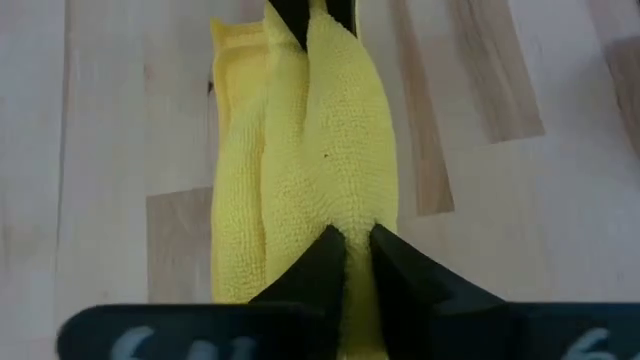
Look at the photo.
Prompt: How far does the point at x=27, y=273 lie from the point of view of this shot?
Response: 15.1 centimetres

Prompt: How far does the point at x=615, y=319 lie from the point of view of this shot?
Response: 3.5 centimetres

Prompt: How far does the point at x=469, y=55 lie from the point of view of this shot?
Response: 14.9 centimetres

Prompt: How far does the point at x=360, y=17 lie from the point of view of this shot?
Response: 15.8 centimetres

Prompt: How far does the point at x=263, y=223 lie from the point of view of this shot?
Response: 11.0 centimetres

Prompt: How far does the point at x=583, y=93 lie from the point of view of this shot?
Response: 14.3 centimetres

